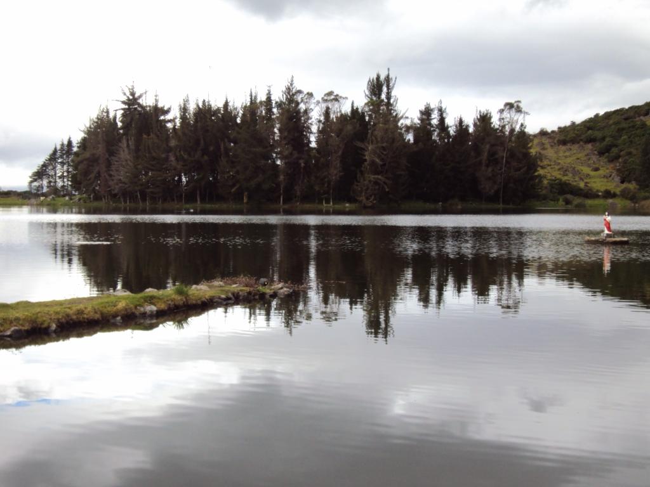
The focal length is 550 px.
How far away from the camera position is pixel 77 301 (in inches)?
756

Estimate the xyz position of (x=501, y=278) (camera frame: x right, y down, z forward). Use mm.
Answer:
(9239, 1841, 28938)

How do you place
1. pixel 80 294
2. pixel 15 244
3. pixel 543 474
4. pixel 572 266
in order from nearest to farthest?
pixel 543 474, pixel 80 294, pixel 572 266, pixel 15 244

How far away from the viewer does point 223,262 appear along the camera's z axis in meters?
33.7

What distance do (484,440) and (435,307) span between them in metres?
11.9

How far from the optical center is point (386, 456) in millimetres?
9234

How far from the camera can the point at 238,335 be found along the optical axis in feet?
55.9

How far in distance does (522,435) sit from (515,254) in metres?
30.7

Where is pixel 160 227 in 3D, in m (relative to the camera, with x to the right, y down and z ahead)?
(-17.98, -1.77, 60.69)

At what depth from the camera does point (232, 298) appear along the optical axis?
72.7 ft

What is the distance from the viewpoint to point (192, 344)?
16.1 metres

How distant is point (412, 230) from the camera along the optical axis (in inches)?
2323

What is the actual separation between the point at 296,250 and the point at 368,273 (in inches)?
439

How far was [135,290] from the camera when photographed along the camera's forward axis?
23984mm

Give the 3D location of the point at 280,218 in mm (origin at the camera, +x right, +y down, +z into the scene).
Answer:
(-6185, -3515, 77625)

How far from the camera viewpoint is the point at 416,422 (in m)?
10.6

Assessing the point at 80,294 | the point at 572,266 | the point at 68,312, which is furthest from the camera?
the point at 572,266

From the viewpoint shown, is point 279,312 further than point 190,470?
Yes

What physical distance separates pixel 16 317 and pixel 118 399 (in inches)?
282

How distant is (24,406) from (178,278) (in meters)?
16.6

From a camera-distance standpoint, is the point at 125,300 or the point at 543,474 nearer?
the point at 543,474

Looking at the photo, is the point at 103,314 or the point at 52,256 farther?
the point at 52,256

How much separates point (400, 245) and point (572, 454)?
34.8 meters
